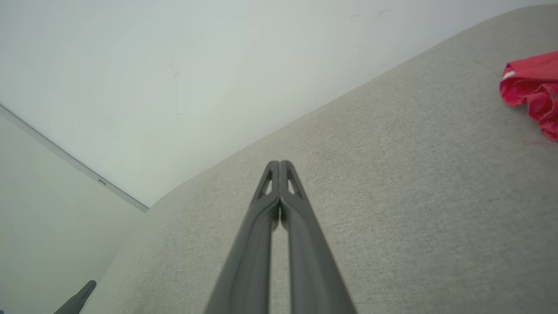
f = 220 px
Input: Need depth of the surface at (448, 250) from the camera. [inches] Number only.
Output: 6.4
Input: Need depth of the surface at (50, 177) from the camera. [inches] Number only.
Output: 34.6
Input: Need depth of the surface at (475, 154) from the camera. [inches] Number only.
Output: 7.7
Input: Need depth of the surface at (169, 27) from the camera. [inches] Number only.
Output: 22.3
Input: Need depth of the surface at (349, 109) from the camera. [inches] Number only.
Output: 15.0
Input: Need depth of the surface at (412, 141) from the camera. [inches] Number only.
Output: 9.7
